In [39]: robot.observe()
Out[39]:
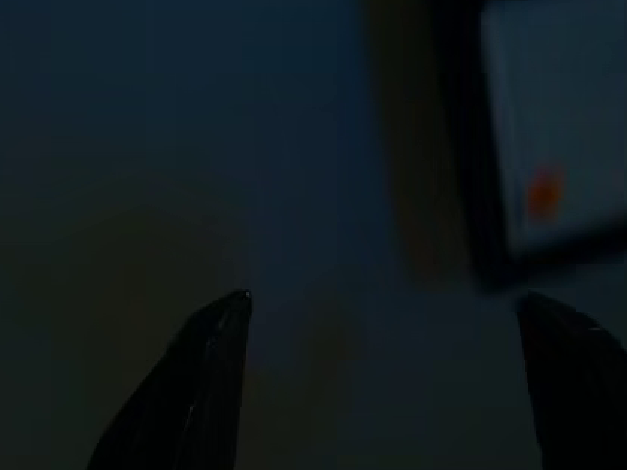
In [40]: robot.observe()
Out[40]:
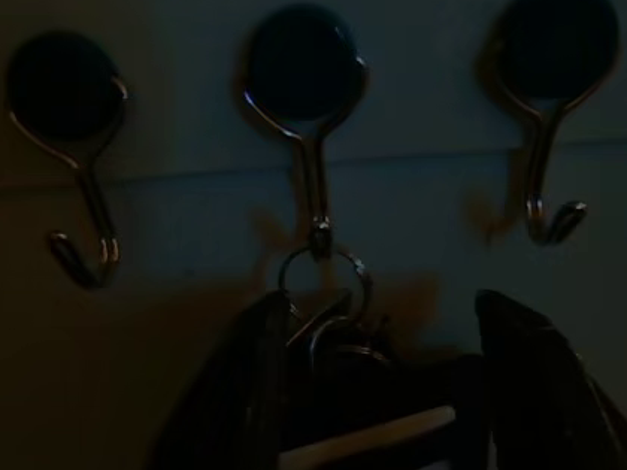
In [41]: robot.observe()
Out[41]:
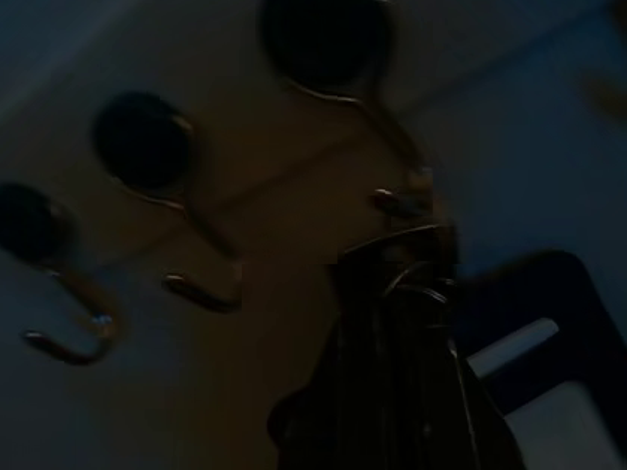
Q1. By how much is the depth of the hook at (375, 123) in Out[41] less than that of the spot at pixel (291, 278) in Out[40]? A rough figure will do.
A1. 26 millimeters

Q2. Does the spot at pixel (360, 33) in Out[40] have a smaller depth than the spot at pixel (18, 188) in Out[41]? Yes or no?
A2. yes

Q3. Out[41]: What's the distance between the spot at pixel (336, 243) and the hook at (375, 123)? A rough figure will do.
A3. 26 millimeters

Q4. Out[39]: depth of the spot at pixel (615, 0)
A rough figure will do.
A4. 126 millimeters

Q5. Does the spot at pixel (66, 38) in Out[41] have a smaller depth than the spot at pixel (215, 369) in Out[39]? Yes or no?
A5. no

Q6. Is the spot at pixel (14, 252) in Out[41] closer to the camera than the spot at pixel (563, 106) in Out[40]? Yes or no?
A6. no

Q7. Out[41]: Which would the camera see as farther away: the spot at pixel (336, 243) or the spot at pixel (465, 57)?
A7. the spot at pixel (336, 243)

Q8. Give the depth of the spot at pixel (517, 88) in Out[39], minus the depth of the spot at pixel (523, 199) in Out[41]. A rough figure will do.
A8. 30 millimeters

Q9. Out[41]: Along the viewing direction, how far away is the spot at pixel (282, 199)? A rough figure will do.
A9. 114 millimeters

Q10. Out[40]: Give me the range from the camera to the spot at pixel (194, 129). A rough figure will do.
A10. 112 millimeters

